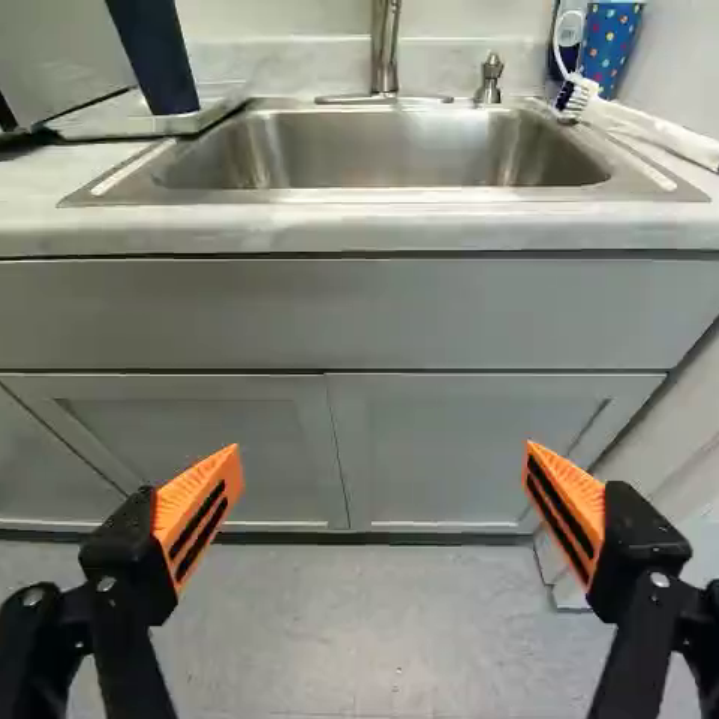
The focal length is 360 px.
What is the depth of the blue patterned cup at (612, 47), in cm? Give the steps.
Real size ≈ 8.4 cm
Edges: (583, 41), (631, 51)
Size in the image = √((631 − 583)² + (51 − 41)²) = 49 px
Depth = focal length × real size / size in the image = 360 × 8.4 / 49 = 61.7 cm
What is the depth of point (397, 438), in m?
0.580
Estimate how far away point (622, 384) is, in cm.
47.6
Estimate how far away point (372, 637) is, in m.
0.828
